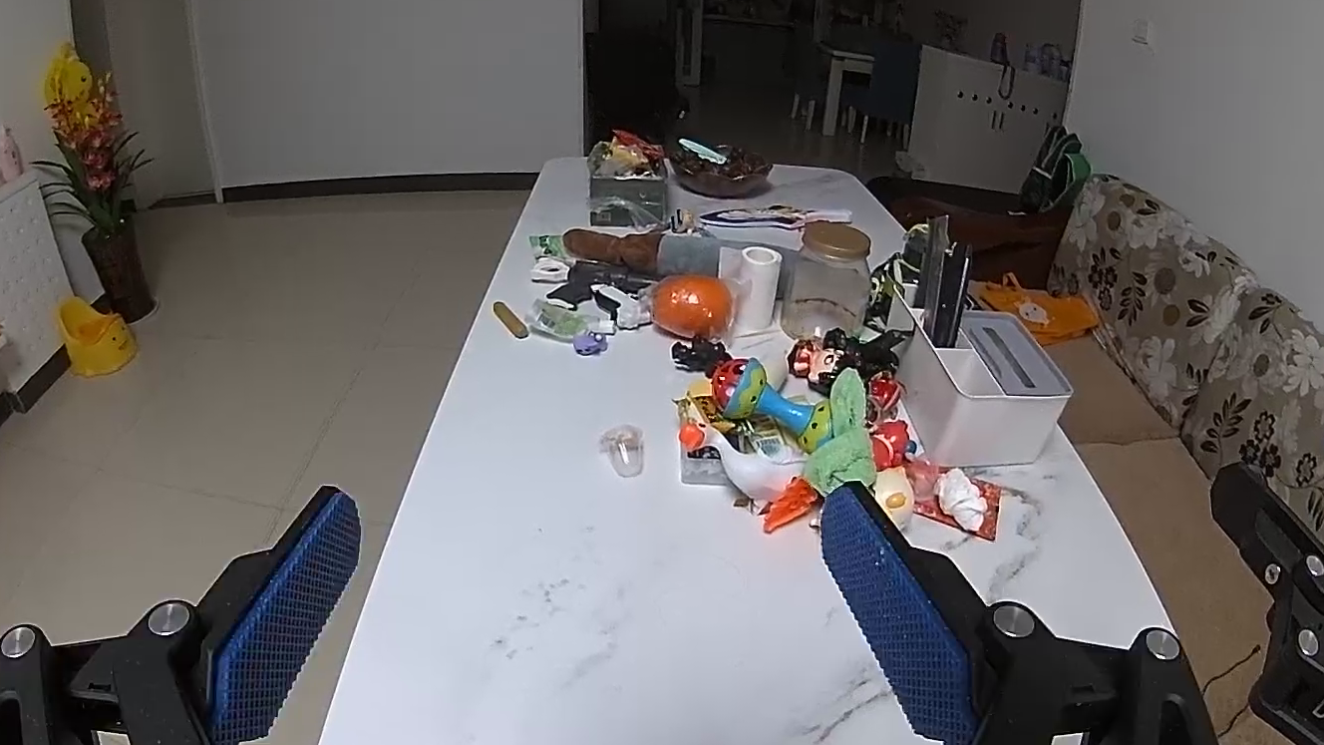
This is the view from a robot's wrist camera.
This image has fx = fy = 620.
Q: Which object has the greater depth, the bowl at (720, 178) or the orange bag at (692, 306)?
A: bowl
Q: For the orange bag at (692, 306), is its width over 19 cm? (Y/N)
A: N
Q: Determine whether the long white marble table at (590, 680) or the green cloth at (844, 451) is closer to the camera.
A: long white marble table
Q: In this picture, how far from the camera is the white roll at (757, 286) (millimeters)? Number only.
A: 794
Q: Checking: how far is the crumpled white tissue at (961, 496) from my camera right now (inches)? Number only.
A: 19.8
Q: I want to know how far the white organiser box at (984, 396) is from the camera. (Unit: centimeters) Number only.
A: 53.1
